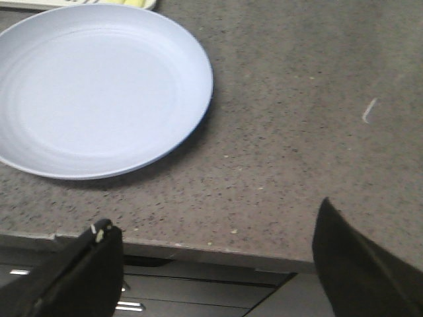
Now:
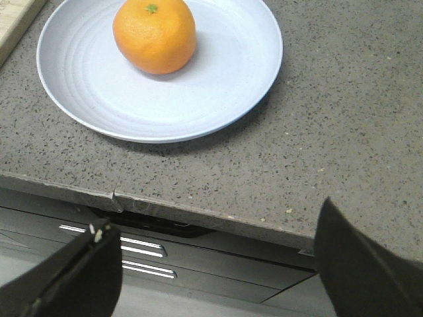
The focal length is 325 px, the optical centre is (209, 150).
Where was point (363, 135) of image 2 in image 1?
[296, 151]
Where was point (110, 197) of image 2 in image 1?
[52, 238]
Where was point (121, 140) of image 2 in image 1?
[58, 180]
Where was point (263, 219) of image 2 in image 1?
[210, 243]
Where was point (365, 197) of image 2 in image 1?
[302, 208]
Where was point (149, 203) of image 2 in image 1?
hidden
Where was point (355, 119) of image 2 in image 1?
[287, 136]
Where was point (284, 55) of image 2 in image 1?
[216, 82]
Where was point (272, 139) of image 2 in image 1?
[213, 163]
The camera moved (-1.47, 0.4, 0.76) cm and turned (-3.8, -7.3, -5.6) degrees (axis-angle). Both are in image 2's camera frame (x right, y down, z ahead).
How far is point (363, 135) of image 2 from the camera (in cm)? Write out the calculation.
Match in image 1: (296, 151)
Lens distortion: small
Corrected for the turn = (296, 151) rotated by (3.8, 7.3, 5.6) degrees = (343, 140)
Shift in x = 343 − 363 = -20 px
Pixels from centre = 343 − 209 = 134 px
Depth = (focal length × move right − pixels from centre × move ahead) / shift = (325 × (-1.47) − 134 × 0.76) / (-20) = (-477.75 − 101.84) / (-20) = -579.59 / (-20) = 29.0 cm
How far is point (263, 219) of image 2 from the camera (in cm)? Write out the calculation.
Match in image 1: (210, 243)
Lens distortion: small
Corrected for the turn = (210, 243) rotated by (3.8, 7.3, 5.6) degrees = (243, 222)
Shift in x = 243 − 263 = -20 px
Pixels from centre = 243 − 209 = 34 px
Depth = (focal length × move right − pixels from centre × move ahead) / shift = (325 × (-1.47) − 34 × 0.76) / (-20) = (-477.75 − 25.84) / (-20) = -503.59 / (-20) = 25.2 cm
